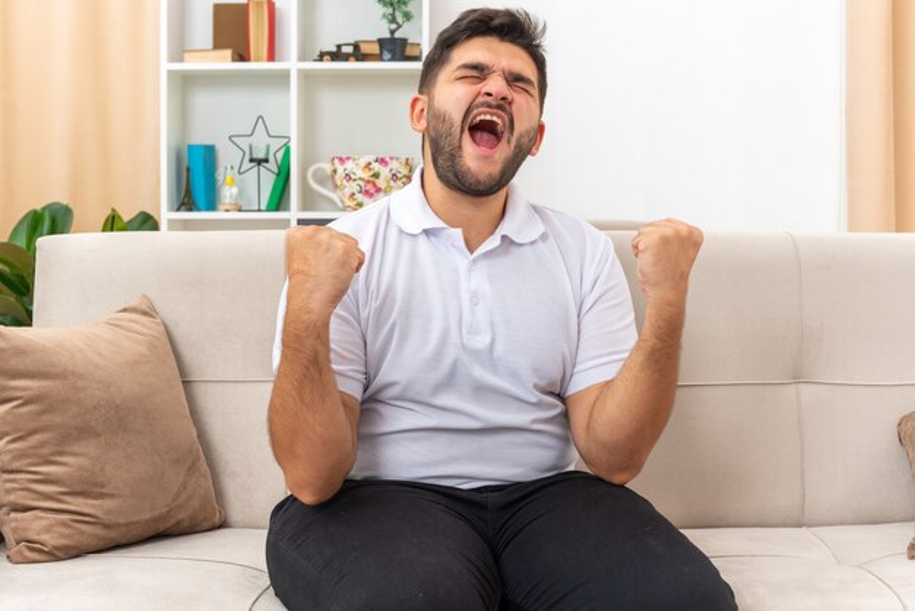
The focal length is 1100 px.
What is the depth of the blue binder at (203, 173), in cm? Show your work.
Edges: (201, 143), (202, 211)
Physical span ≈ 21.4 cm
Apparent span = sqrt((202 - 201)^2 + (211 - 143)^2) = 68 px
Distance = focal length * physical span / apparent span = 1100 * 21.4 / 68 = 346.2 cm
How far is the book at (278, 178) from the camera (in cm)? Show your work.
Edges: (290, 146), (270, 211)
Physical span ≈ 21.6 cm
Apparent span = sqrt((290 - 270)^2 + (211 - 146)^2) = 68 px
Distance = focal length * physical span / apparent span = 1100 * 21.6 / 68 = 349.4 cm
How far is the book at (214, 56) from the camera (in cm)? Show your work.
Edges: (183, 55), (243, 55)
Physical span ≈ 18.6 cm
Apparent span = 243 - 183 = 60 px
Distance = focal length * physical span / apparent span = 1100 * 18.6 / 60 = 341.0 cm
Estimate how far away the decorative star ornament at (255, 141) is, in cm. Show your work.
Edges: (227, 140), (290, 140)
Physical span ≈ 20.5 cm
Apparent span = 290 - 227 = 63 px
Distance = focal length * physical span / apparent span = 1100 * 20.5 / 63 = 357.9 cm
